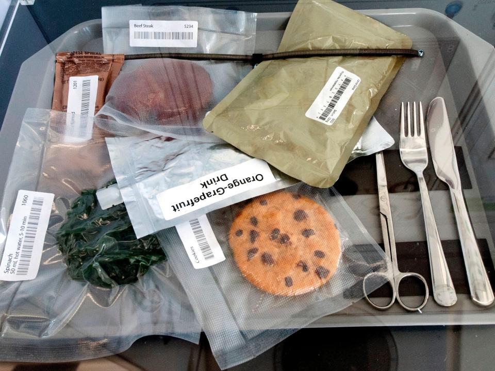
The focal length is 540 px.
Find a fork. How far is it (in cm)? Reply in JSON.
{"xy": [433, 238], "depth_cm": 47.3}
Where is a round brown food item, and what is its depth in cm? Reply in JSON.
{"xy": [285, 244], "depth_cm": 45.5}
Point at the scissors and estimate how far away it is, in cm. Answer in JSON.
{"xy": [390, 248], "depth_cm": 47.1}
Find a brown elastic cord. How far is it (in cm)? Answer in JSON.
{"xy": [277, 54], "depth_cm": 54.8}
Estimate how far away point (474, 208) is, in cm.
49.5
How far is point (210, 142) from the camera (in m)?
0.496
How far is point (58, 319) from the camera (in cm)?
45.2
